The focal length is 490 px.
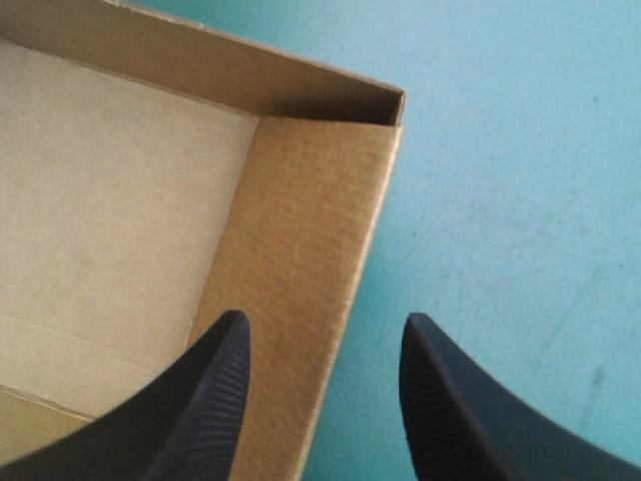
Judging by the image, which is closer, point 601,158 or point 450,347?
point 450,347

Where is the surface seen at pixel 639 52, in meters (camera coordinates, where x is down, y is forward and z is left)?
(-0.085, 0.256, -0.164)

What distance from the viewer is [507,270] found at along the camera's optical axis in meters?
0.26

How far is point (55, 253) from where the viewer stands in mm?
260

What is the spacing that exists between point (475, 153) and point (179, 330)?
0.18m

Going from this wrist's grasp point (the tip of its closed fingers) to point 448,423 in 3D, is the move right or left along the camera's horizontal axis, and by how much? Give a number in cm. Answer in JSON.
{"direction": "right", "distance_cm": 2.0}

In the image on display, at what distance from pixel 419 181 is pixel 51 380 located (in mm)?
213

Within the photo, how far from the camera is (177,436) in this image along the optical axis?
0.07 meters

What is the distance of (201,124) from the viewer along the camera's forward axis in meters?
0.26

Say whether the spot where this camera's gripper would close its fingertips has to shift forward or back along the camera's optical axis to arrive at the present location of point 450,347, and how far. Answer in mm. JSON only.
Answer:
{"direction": "back", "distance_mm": 23}

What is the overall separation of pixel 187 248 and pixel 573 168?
203 mm

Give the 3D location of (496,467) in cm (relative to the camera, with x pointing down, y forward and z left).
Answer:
(3.1, 6.2, -2.2)

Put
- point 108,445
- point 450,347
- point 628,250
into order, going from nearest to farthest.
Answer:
point 108,445 < point 450,347 < point 628,250

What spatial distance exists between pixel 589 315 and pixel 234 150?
20.0 cm

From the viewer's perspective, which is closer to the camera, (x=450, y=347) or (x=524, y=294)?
(x=450, y=347)

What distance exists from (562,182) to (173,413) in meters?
0.24

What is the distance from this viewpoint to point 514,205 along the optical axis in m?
0.26

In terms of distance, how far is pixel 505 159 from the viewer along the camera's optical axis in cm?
25.6

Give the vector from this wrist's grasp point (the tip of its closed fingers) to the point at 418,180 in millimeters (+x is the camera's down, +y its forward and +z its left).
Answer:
(-51, 134, -50)

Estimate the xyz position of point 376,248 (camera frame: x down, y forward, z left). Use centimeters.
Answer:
(1.6, 25.6, -2.9)

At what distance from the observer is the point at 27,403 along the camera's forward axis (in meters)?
0.25

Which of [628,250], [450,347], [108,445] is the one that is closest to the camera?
[108,445]

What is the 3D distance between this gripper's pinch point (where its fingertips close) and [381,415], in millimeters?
152

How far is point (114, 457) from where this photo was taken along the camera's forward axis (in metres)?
0.06

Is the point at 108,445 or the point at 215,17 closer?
the point at 108,445

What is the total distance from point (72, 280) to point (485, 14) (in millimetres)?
254

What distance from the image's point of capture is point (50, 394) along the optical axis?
25.3 centimetres
